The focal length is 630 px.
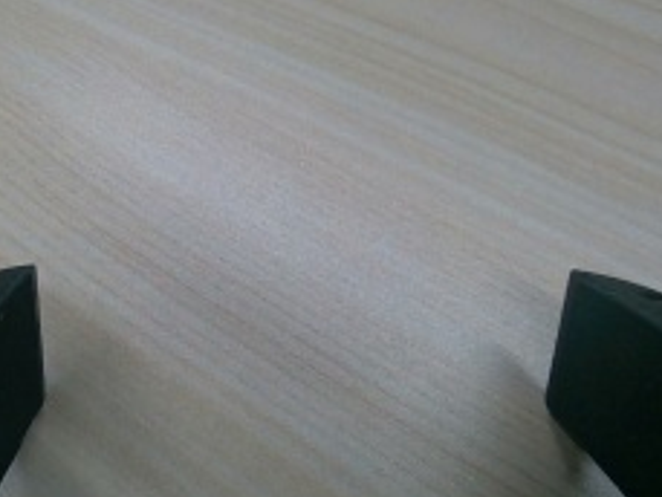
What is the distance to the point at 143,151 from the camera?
0.137 metres

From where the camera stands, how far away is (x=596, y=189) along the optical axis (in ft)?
0.475

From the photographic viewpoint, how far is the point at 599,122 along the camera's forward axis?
0.153 meters

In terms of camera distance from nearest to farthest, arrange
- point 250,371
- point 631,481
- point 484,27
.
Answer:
point 631,481 < point 250,371 < point 484,27

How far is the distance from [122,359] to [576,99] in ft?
0.387

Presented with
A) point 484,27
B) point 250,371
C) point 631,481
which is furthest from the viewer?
point 484,27

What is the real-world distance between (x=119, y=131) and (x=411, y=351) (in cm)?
8.0

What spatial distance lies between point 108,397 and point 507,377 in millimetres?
74

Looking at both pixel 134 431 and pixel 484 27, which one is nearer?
pixel 134 431

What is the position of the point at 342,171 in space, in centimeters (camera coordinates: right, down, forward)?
(0.2, -1.7, 13.9)

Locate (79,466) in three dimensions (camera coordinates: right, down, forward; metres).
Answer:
(-0.044, 0.038, 0.105)

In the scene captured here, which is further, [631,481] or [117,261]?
[117,261]

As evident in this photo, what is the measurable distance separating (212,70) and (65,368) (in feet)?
0.255

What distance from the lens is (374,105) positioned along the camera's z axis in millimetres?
149

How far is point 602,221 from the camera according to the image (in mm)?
141

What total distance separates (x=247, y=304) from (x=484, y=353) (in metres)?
0.046

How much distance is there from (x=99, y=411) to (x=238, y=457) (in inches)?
1.05

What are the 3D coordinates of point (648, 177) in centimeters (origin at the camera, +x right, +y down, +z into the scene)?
(6.7, -1.5, 14.7)

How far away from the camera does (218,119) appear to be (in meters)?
0.142

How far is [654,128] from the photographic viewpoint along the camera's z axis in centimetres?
15.3

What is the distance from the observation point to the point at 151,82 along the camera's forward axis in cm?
14.5

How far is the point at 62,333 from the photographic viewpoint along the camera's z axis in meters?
0.116

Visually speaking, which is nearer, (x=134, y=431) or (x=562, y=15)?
(x=134, y=431)
